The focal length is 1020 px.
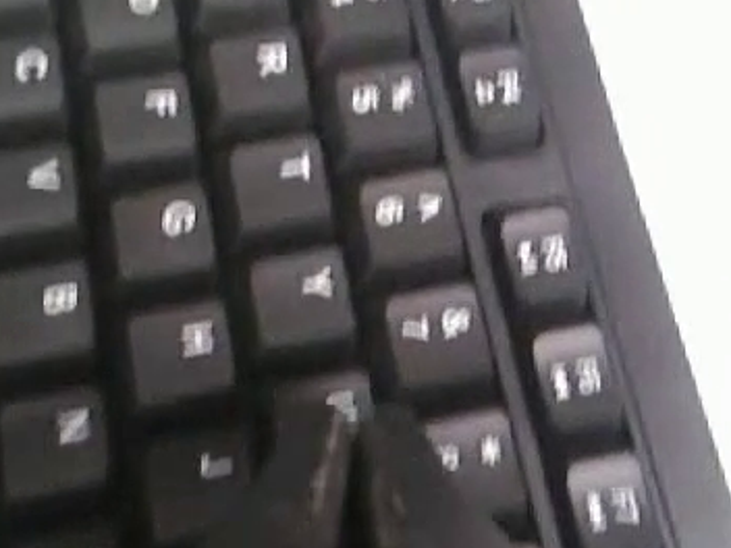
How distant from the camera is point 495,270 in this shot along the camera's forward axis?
161mm

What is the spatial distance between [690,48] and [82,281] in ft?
0.399

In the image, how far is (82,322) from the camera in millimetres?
150

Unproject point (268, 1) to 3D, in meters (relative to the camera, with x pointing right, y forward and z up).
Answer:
(-0.016, 0.168, 0.045)

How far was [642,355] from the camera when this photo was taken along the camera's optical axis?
15.9 cm

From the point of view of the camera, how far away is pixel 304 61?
17.0cm

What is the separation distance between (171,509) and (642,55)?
0.395ft

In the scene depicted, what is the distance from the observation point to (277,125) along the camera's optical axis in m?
0.164

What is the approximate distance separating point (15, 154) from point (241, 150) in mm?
35

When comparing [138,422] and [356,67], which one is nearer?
[138,422]

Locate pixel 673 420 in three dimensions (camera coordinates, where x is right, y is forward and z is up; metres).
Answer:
(0.047, 0.157, -0.022)

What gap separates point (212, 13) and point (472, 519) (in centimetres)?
10.6

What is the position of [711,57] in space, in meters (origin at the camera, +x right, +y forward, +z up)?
(0.066, 0.197, 0.041)

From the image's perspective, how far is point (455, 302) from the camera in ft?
0.513

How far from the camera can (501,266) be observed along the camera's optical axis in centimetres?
15.9

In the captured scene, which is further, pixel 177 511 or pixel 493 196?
pixel 493 196

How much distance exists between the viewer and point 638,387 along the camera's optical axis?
15.8 cm

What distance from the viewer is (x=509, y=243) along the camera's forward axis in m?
0.159

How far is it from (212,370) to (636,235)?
71 mm

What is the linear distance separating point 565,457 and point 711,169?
2.71 inches
